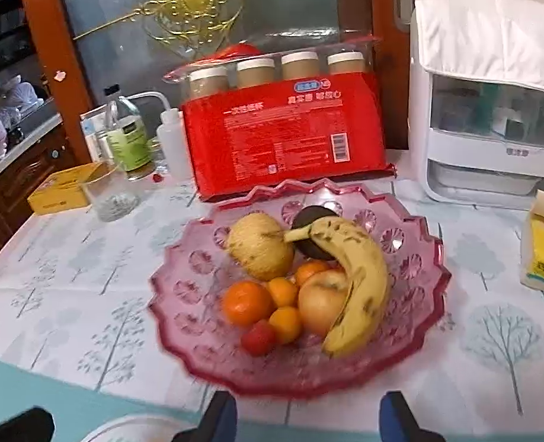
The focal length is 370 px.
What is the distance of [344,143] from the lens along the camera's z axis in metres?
0.51

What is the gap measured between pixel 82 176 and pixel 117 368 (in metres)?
0.47

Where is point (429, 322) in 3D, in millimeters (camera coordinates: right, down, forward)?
(119, 73, 247)

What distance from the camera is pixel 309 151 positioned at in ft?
1.69

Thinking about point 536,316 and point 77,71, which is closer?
point 536,316

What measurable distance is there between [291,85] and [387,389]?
40.7 centimetres

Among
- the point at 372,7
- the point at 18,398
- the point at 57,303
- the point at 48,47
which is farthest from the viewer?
the point at 48,47

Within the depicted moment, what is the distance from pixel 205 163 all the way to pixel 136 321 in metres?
0.25

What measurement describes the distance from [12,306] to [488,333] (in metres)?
0.66

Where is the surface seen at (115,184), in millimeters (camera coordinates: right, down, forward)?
(-260, -71, 566)

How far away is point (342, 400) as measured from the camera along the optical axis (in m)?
0.28

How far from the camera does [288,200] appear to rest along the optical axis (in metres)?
0.43

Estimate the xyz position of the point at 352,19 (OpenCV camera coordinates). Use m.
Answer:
(0.126, -0.362, 0.556)

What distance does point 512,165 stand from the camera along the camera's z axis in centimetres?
38.8

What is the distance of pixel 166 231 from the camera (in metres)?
0.53

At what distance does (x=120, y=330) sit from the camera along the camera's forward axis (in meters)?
0.39

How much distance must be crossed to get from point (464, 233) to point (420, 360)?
0.672ft

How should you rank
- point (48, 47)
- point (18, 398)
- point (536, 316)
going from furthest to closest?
point (48, 47), point (18, 398), point (536, 316)

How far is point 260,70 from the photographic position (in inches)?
19.54

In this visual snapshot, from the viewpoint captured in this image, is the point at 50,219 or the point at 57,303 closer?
the point at 57,303

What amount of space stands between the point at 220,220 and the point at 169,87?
1.414 feet

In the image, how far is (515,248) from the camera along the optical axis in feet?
1.26

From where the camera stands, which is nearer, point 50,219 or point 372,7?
point 372,7
